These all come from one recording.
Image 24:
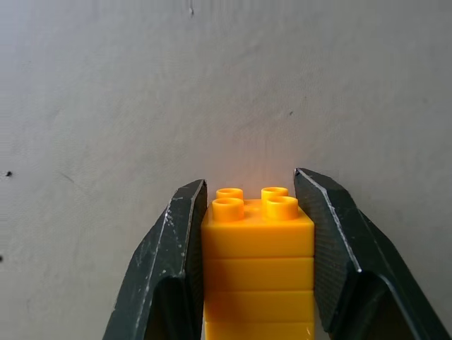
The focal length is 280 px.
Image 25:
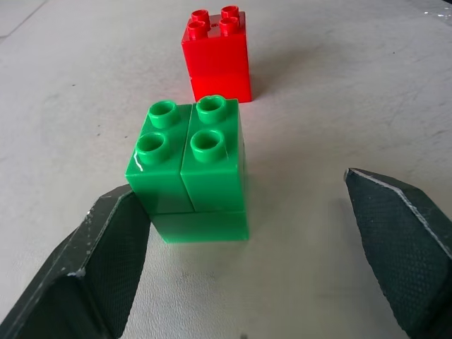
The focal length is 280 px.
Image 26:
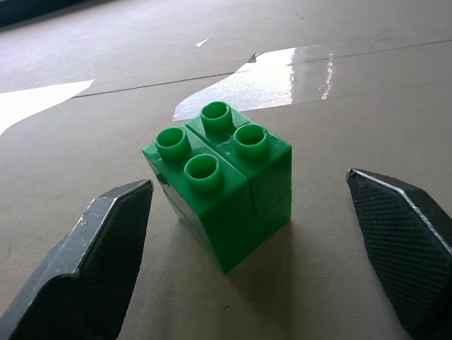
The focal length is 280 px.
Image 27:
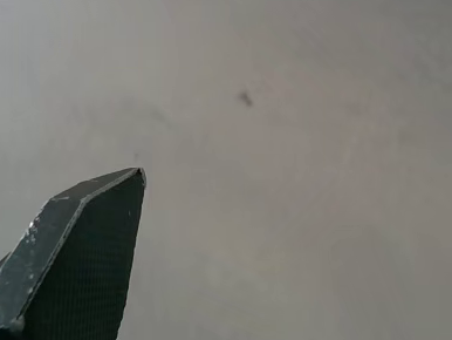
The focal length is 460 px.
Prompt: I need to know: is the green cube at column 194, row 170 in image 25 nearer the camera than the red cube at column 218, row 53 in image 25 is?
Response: Yes.

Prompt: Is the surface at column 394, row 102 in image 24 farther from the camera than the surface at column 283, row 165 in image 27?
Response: No.

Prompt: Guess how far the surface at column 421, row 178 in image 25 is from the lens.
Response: 10.3 cm.

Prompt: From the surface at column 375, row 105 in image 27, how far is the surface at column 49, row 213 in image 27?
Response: 15.5 cm.

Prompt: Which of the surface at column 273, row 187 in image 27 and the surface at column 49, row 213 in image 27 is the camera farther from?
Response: The surface at column 273, row 187 in image 27.

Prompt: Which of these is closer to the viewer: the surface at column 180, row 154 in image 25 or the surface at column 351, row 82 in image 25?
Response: The surface at column 180, row 154 in image 25.

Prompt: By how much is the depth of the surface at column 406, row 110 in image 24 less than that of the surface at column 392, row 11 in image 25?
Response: 9.8 cm.

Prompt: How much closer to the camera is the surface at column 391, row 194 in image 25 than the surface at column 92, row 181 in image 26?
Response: 6.9 cm.

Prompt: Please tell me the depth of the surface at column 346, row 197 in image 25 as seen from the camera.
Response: 10.2 cm.

